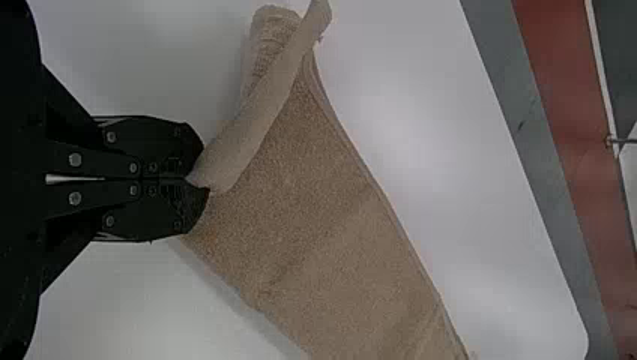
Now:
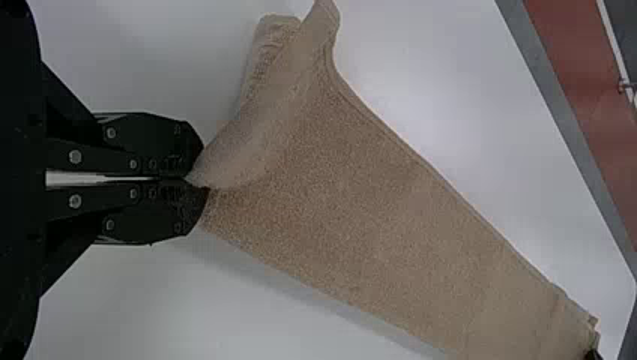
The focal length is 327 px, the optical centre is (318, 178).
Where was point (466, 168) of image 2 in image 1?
[427, 209]
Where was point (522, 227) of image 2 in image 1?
[477, 273]
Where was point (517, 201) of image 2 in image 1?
[476, 247]
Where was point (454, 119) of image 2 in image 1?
[420, 159]
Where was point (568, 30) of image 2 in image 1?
[565, 81]
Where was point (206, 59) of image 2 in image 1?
[165, 71]
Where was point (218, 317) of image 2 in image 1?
[142, 329]
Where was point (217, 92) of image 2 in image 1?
[172, 105]
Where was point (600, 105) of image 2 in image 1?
[586, 157]
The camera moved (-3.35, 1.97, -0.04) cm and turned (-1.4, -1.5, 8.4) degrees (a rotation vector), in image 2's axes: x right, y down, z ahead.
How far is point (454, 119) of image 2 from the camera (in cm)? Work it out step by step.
Same point in image 1: (420, 159)
Lens distortion: small
With the camera's turn undone = (420, 159) rotated by (1.4, 1.5, -8.4) degrees = (425, 135)
Shift in x = 425 - 454 = -29 px
Pixels from centre = 425 - 318 = 107 px
Depth = (focal length × move right - pixels from centre × move ahead) / shift = (327 × (-3.35) - 107 × (-0.04)) / (-29) = (-1095.45 - (-4.28)) / (-29) = -1091.17 / (-29) = 37.6 cm
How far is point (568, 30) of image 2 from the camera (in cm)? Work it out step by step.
Same point in image 1: (565, 81)
Lens distortion: small
With the camera's turn undone = (565, 81) rotated by (1.4, 1.5, -8.4) degrees = (563, 33)
Shift in x = 563 - 568 = -5 px, too small to triangulate
Estimated depth ≈ 218.5 cm
